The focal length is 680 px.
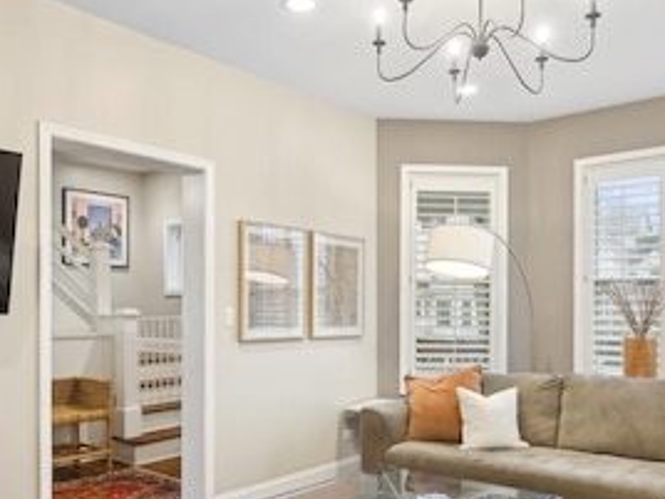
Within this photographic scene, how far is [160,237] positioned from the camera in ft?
24.5

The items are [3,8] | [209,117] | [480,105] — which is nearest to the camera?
[3,8]

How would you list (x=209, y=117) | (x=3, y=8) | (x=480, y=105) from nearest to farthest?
(x=3, y=8) → (x=209, y=117) → (x=480, y=105)

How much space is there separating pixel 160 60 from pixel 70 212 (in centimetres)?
356

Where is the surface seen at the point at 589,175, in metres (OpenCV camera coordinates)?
(1.84, -0.51, 4.90)

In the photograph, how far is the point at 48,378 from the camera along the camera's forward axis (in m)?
3.16

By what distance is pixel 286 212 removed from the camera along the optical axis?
445 centimetres

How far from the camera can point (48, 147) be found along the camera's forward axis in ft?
10.5

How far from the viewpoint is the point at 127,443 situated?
5.21 m

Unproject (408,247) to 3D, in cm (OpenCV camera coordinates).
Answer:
(57, 0, 508)

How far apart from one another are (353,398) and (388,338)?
0.54 meters

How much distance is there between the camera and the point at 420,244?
16.8 ft

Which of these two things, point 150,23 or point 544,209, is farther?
point 544,209

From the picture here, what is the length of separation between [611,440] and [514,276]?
1.65 metres

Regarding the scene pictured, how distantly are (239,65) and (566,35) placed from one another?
1.86 meters

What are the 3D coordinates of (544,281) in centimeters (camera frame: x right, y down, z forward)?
(157, 26, 500)

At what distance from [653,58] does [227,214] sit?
2615 millimetres

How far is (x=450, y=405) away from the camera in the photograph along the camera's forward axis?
3978mm

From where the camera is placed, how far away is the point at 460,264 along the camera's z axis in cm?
382

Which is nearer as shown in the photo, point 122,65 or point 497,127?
point 122,65

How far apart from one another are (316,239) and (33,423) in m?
2.18

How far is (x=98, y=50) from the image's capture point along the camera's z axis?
3.48 m

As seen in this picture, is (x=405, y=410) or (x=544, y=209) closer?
(x=405, y=410)
